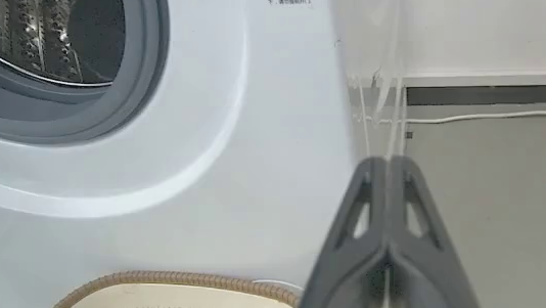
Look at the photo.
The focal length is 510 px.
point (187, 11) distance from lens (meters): 0.390
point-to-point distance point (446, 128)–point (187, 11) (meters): 0.648
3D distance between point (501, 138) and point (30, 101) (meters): 0.710
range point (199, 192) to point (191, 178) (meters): 0.016
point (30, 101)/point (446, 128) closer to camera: point (30, 101)
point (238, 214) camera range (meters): 0.488
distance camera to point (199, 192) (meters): 0.483
